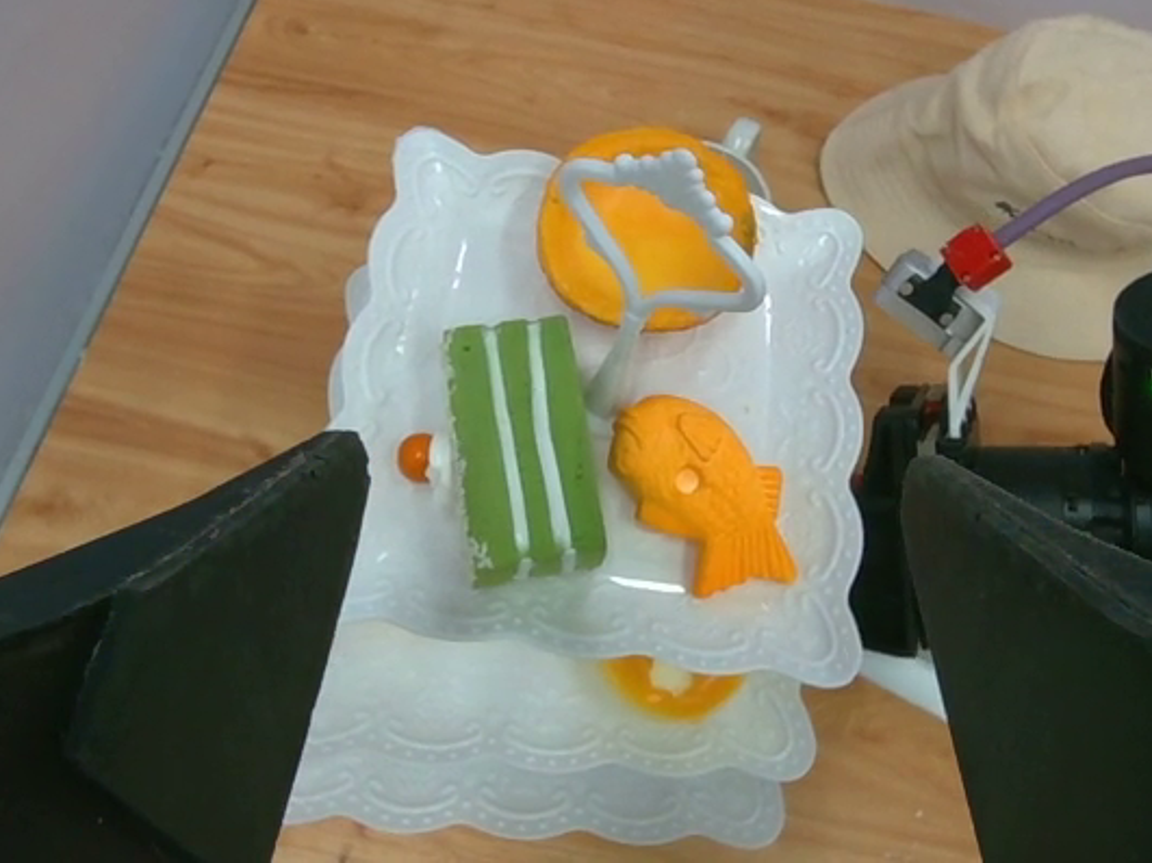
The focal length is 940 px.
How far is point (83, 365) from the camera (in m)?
0.518
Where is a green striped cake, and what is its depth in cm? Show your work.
Location: (528, 467)
Endpoints: (500, 324), (543, 574)
Span in the image = √((543 − 500)² + (574 − 324)²) = 254 px
True span ≈ 6.5 cm
Distance from the camera = focal length × true span / span in the image = 940 × 6.5 / 254 = 24.1 cm
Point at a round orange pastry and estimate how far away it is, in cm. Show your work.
Location: (680, 694)
Endpoints: (607, 678), (724, 700)
Span in the image = √((724 − 607)² + (700 − 678)²) = 119 px
True span ≈ 4.4 cm
Distance from the camera = focal length × true span / span in the image = 940 × 4.4 / 119 = 34.8 cm
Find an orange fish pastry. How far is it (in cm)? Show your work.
Location: (706, 495)
Endpoints: (638, 402), (772, 580)
Span in the image = √((772 − 638)² + (580 − 402)²) = 223 px
True span ≈ 6.0 cm
Distance from the camera = focal length × true span / span in the image = 940 × 6.0 / 223 = 25.3 cm
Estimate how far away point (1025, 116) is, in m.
0.535
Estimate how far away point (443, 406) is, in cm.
25.4
